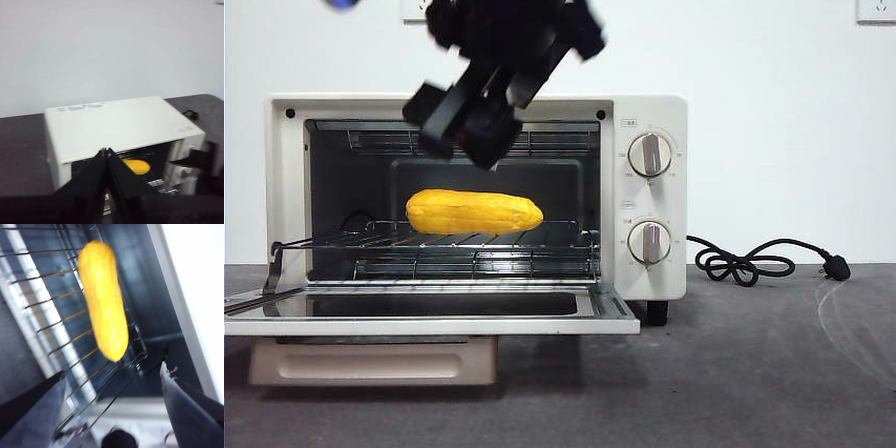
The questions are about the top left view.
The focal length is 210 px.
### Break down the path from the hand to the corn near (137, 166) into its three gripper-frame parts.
Right 75 mm, then down 239 mm, then forward 341 mm.

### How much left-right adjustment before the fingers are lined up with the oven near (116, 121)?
Right 26 mm.

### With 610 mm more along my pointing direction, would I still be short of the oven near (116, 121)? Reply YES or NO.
NO.

